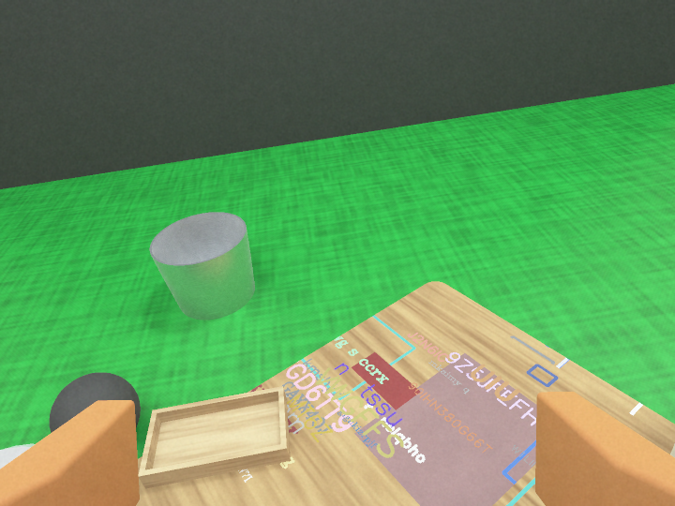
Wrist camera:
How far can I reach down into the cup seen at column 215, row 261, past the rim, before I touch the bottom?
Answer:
~4.9 centimetres
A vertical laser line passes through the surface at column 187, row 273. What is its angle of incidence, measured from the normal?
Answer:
~86°
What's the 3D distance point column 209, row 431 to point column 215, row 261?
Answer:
~10.4 centimetres
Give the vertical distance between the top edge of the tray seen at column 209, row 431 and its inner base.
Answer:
~0.8 centimetres
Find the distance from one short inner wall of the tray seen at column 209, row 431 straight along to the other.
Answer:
~6.6 centimetres
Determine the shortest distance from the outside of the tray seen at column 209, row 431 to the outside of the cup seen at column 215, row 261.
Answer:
~8.0 centimetres
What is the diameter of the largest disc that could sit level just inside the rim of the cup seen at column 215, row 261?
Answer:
~6.3 centimetres
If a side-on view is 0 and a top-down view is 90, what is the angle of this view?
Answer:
~35°
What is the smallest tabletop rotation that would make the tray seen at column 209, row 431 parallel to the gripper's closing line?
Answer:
~7°
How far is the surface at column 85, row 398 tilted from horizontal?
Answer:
~22°
